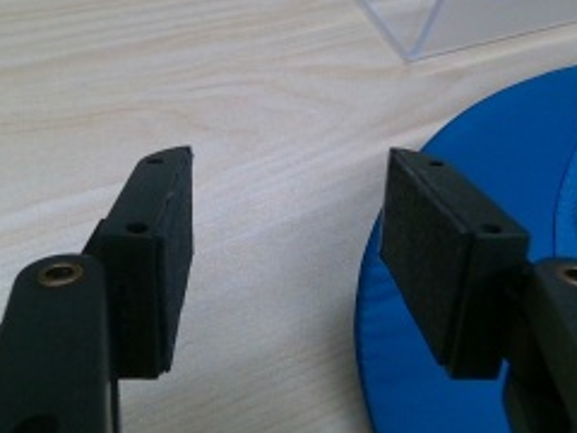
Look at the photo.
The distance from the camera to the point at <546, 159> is 16.5 centimetres.
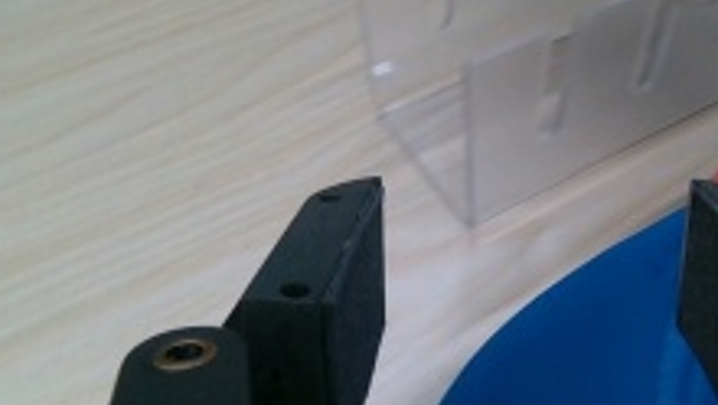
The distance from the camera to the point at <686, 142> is 24.0 centimetres.
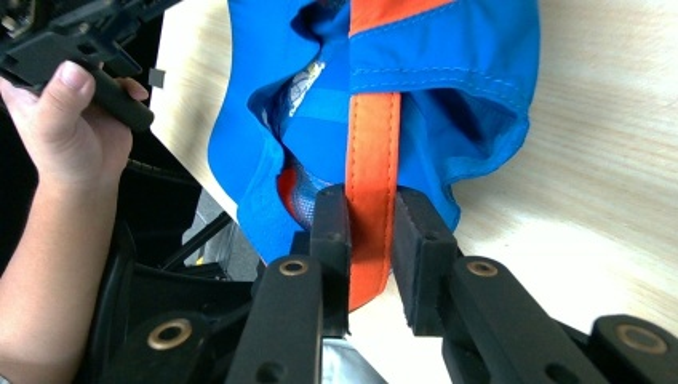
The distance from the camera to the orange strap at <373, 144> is 9.8 centimetres.
